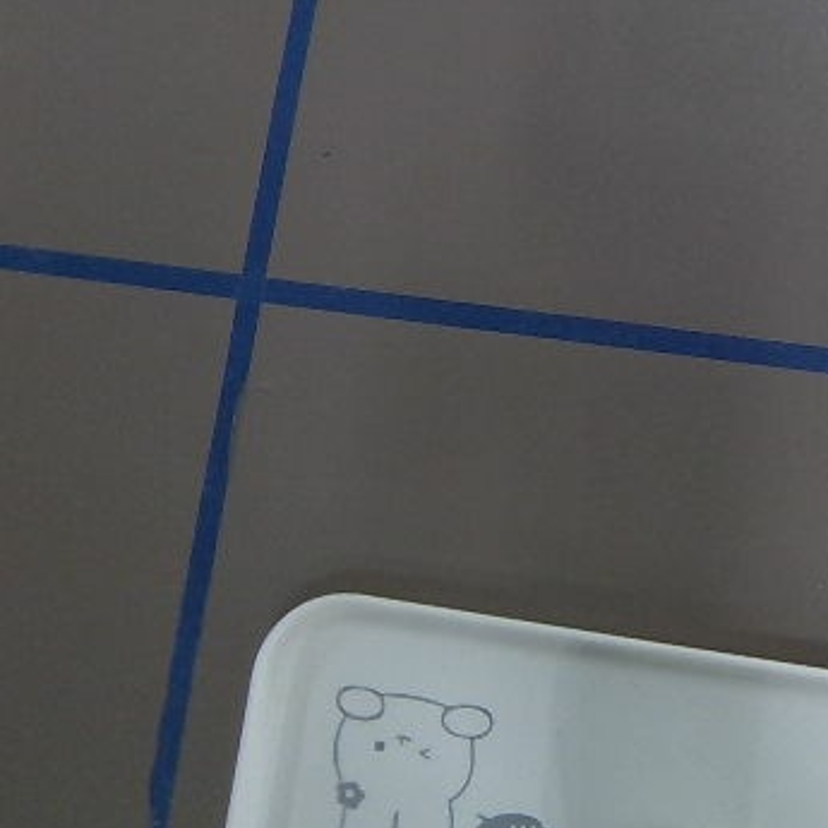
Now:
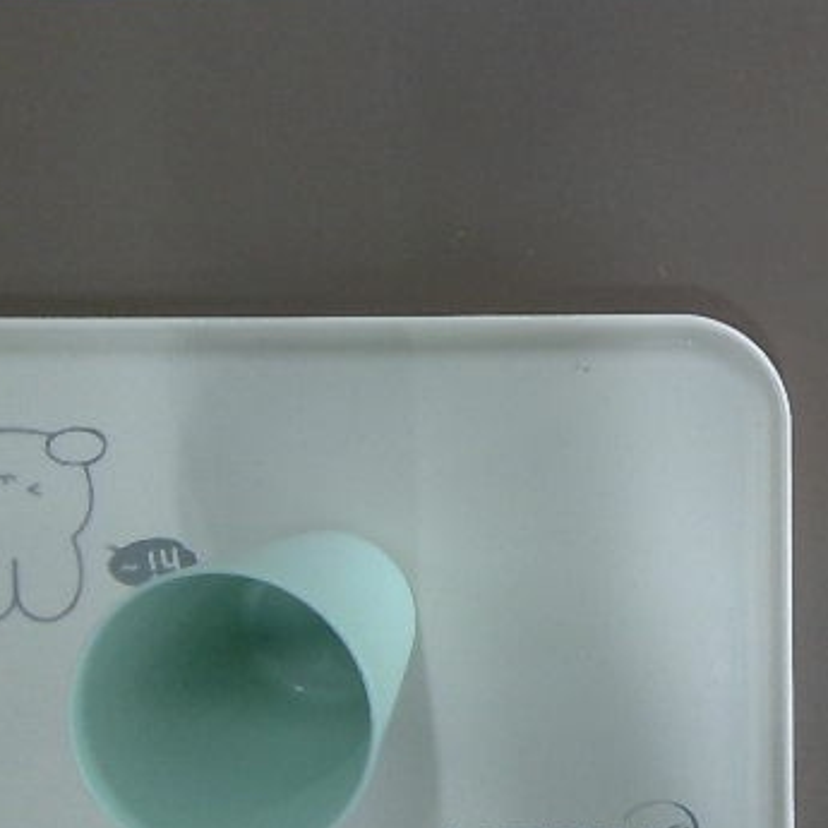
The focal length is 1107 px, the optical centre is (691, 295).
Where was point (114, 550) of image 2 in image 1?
[482, 819]
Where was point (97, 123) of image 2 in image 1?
[529, 448]
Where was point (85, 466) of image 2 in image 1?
[471, 740]
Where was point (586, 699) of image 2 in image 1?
out of view
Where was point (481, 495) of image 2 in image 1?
[806, 825]
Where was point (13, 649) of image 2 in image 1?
out of view
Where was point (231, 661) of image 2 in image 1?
out of view
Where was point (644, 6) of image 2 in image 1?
out of view
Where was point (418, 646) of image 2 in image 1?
out of view
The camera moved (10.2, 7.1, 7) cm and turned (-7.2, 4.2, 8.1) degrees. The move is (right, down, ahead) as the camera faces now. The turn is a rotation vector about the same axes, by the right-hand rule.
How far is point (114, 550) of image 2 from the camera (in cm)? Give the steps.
Same point in image 1: (482, 819)
Lens distortion: small
Corrected for the turn = (482, 819) rotated by (7.2, -4.2, -8.1) degrees = (474, 692)
Parallax in x = 474 − 114 = 360 px
Pixels from centre = 474 − 691 = -217 px
Depth = (focal length × move right − pixels from centre × move ahead) ÷ parallax = (1107 × 10.2 − (-217) × 7) ÷ 360 = (11291.4 − (-1519)) ÷ 360 = 12810.4 ÷ 360 = 35.6 cm
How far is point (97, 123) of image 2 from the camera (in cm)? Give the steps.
Same point in image 1: (529, 448)
Lens distortion: small
Corrected for the turn = (529, 448) rotated by (7.2, -4.2, -8.1) degrees = (461, 336)
Parallax in x = 461 − 97 = 364 px
Pixels from centre = 461 − 691 = -230 px
Depth = (focal length × move right − pixels from centre × move ahead) ÷ parallax = (1107 × 10.2 − (-230) × 7) ÷ 364 = (11291.4 − (-1610)) ÷ 364 = 12901.4 ÷ 364 = 35.4 cm
